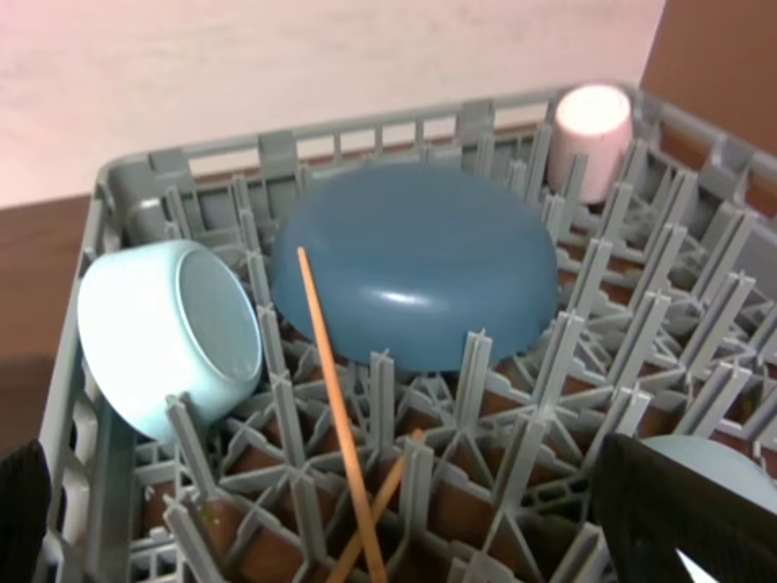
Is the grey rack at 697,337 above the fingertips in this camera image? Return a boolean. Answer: True.
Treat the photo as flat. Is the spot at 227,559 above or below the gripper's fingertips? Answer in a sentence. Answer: In the photo, the spot at 227,559 is below the gripper's fingertips.
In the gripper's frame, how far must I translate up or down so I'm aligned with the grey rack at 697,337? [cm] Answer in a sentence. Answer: The gripper should go 10.1 centimetres down.
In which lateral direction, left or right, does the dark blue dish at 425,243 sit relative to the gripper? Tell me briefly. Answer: Right, I think.
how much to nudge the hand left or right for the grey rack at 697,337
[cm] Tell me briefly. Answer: Roughly 24.3 centimetres right.
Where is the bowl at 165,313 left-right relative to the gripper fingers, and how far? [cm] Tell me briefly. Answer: Looks like 8.1 centimetres left.
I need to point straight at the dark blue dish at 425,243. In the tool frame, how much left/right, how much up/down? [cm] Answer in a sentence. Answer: Shift 5.8 centimetres right and 3.6 centimetres down.
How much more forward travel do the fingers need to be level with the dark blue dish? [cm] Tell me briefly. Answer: Estimated 22.8 centimetres.
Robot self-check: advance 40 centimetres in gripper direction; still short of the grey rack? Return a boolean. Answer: False
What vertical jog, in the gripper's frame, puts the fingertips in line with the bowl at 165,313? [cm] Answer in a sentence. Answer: Move 4.9 centimetres down.
